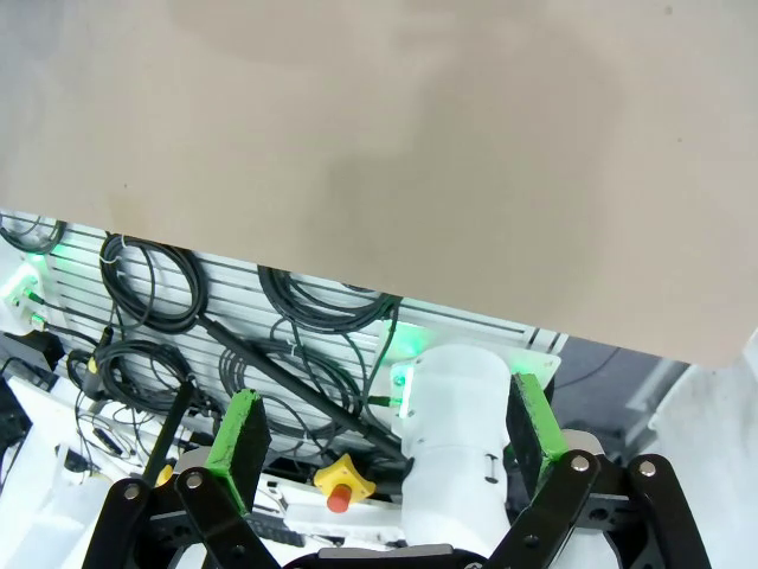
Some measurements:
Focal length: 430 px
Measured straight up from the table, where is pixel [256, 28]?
roughly 0.0 centimetres
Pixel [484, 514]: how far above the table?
roughly 8.4 centimetres
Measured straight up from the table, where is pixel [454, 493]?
roughly 6.5 centimetres
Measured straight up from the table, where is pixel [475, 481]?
roughly 5.0 centimetres
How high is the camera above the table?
roughly 27.2 centimetres
